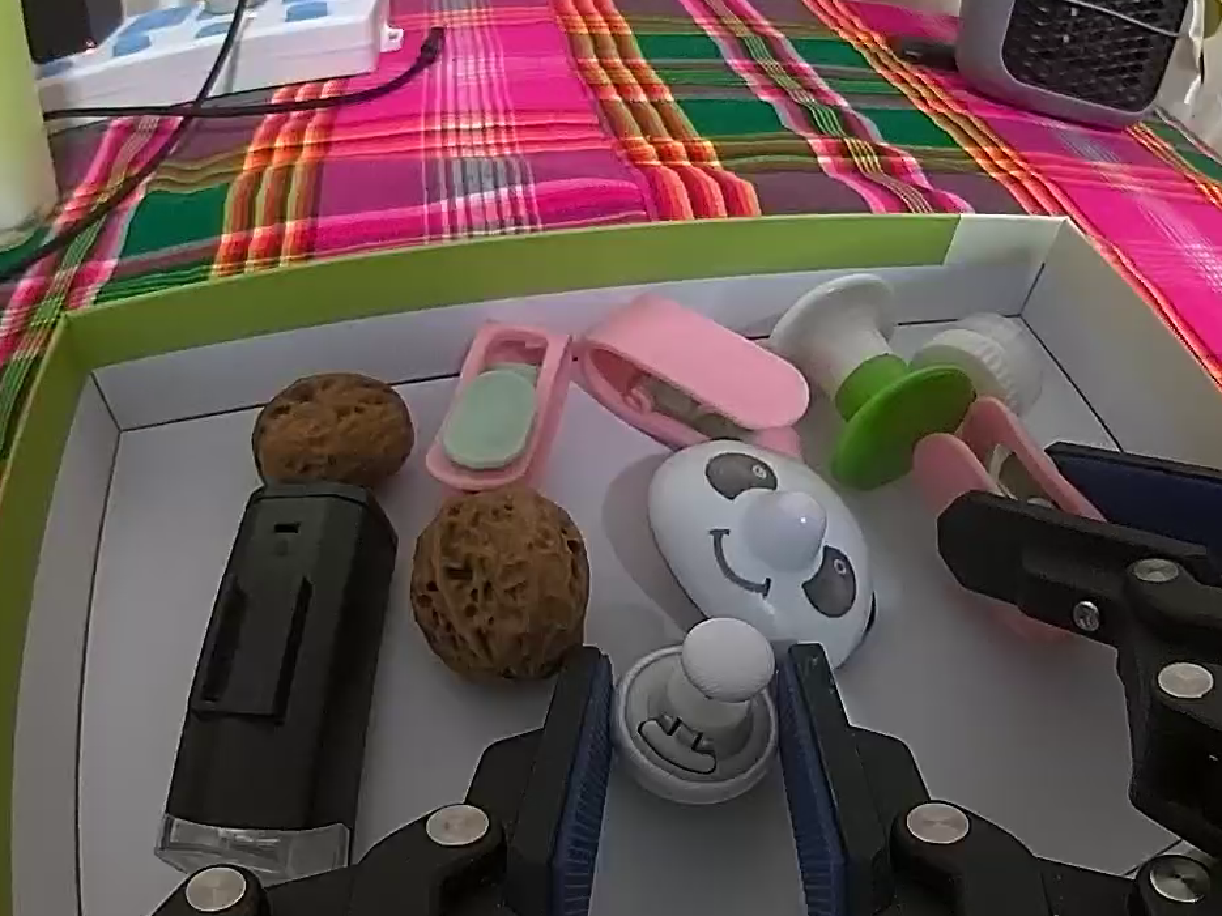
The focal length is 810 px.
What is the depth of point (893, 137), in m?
0.29
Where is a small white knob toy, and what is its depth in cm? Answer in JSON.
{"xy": [695, 718], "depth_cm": 10.9}
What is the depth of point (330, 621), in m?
0.11
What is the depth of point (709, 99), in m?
0.29
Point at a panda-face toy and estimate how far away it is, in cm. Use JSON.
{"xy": [757, 552], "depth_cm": 12.6}
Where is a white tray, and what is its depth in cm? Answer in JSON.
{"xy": [79, 597], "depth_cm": 11.7}
